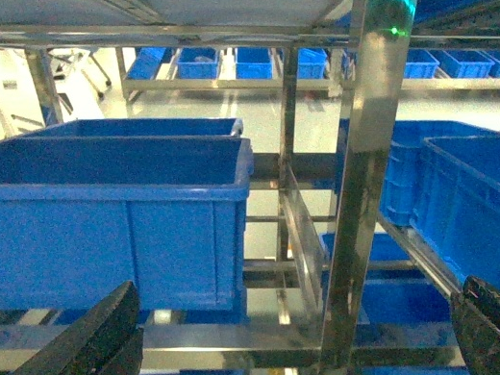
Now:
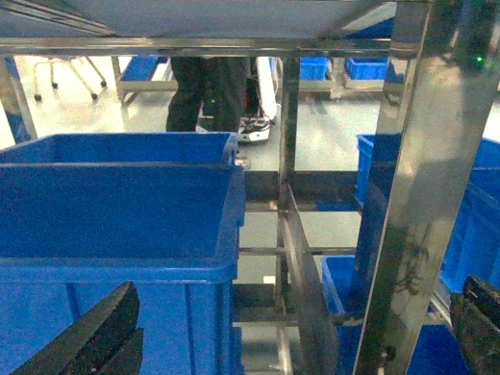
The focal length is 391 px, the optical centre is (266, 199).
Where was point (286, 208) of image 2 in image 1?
[285, 185]
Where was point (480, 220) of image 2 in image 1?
[441, 174]
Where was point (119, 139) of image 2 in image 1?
[137, 123]
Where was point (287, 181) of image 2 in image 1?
[286, 161]
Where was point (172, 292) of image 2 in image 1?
[202, 209]
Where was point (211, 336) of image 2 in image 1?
[229, 247]
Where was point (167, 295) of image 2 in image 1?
[199, 212]
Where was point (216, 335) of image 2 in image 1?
[233, 248]
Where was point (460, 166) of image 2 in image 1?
[392, 95]
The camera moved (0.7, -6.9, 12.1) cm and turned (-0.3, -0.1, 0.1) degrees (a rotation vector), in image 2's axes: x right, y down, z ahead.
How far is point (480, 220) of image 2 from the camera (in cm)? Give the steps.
In image 1: (441, 174)
Lens distortion: small
With the camera's turn undone = (441, 174) rotated by (0.3, 0.1, -0.1) degrees = (442, 172)
Shift in y = 172 - 220 = -48 px
Pixels from centre = 172 - 199 = -27 px
Depth = (focal length * move down - pixels from centre * move ahead) / shift = (391 * (-6.9) - (-27) * 12.1) / (-48) = (-2697.9 - (-326.7)) / (-48) = -2371.2 / (-48) = 49.4 cm
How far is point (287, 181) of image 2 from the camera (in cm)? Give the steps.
In image 1: (286, 161)
Lens distortion: small
With the camera's turn undone = (286, 161) rotated by (0.3, 0.1, -0.1) degrees = (287, 159)
Shift in y = 159 - 181 = -22 px
Pixels from centre = 159 - 199 = -40 px
Depth = (focal length * move down - pixels from centre * move ahead) / shift = (391 * (-6.9) - (-40) * 12.1) / (-22) = (-2697.9 - (-484)) / (-22) = -2213.9 / (-22) = 100.6 cm
